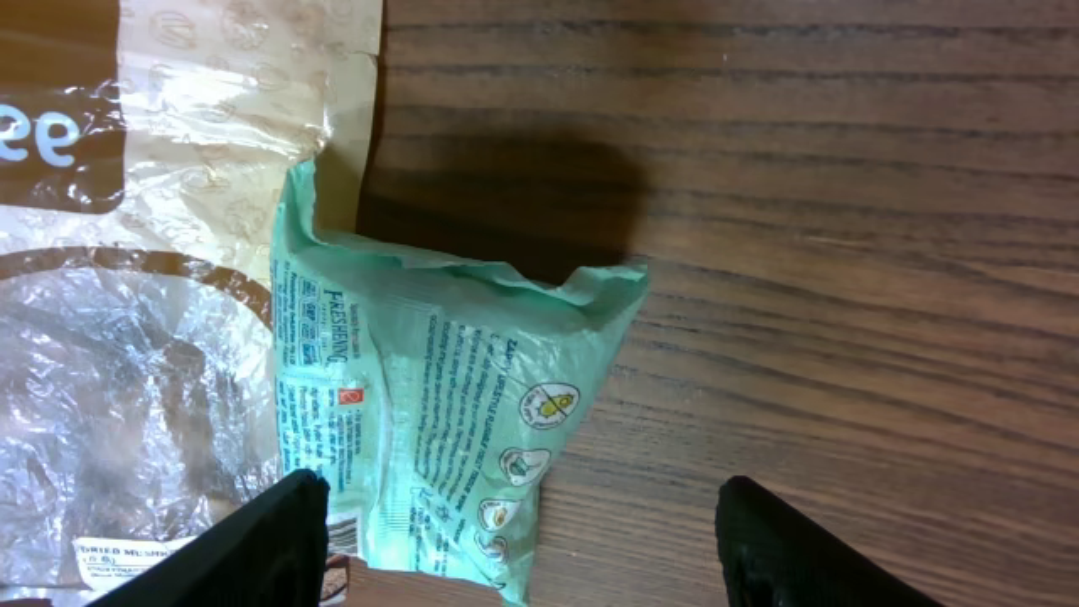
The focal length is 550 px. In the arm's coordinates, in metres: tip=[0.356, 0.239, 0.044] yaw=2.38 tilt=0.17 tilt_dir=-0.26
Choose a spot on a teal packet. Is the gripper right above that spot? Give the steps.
Teal packet: pixel (444, 356)
Spot straight below the gripper: (545, 442)
Error right in the image ≈ -0.019 m
Error up in the image ≈ 0.017 m
Image right, in the arm's axes = (cos(yaw), sin(yaw)) = (cos(2.38), sin(2.38)) = (-0.724, 0.690)
Image up, in the arm's axes = (-sin(yaw), cos(yaw)) = (-0.690, -0.724)
Move = error right × image right + error up × image up = -0.019 × (-0.724, 0.690) + 0.017 × (-0.690, -0.724) = (0.002, -0.025) m
New position = tip + move = (0.356, 0.239) + (0.002, -0.025) = (0.358, 0.214) m
Distance to move = √(0.002² + (-0.025)²) = 0.025 m
Lined up (within 0.02 m)? 0.025 ≥ 0.02, so no
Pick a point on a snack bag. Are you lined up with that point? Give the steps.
Snack bag: pixel (171, 95)
Spot straight below the gripper: (545, 442)
Error right in the image ≈ -0.075 m
Error up in the image ≈ 0.061 m
Image right, in the arm's axes = (cos(yaw), sin(yaw)) = (cos(2.38), sin(2.38)) = (-0.724, 0.690)
Image up, in the arm's axes = (-sin(yaw), cos(yaw)) = (-0.690, -0.724)
Move = error right × image right + error up × image up = -0.075 × (-0.724, 0.690) + 0.061 × (-0.690, -0.724) = (0.012, -0.096) m
New position = tip + move = (0.356, 0.239) + (0.012, -0.096) = (0.368, 0.143) m
Distance to move = √(0.012² + (-0.096)²) = 0.097 m
Lined up (within 0.02 m)? 0.097 ≥ 0.02, so no
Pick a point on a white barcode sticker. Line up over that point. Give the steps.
White barcode sticker: pixel (113, 558)
Spot straight below the gripper: (545, 442)
Error right in the image ≈ -0.130 m
Error up in the image ≈ -0.070 m
Image right, in the arm's axes = (cos(yaw), sin(yaw)) = (cos(2.38), sin(2.38)) = (-0.724, 0.690)
Image up, in the arm's axes = (-sin(yaw), cos(yaw)) = (-0.690, -0.724)
Move = error right × image right + error up × image up = -0.130 × (-0.724, 0.690) + (-0.070) × (-0.690, -0.724) = (0.142, -0.039) m
New position = tip + move = (0.356, 0.239) + (0.142, -0.039) = (0.498, 0.200) m
Distance to move = √(0.142² + (-0.039)²) = 0.147 m
Lined up to begin with (within 0.02 m)? 0.147 ≥ 0.02, so no
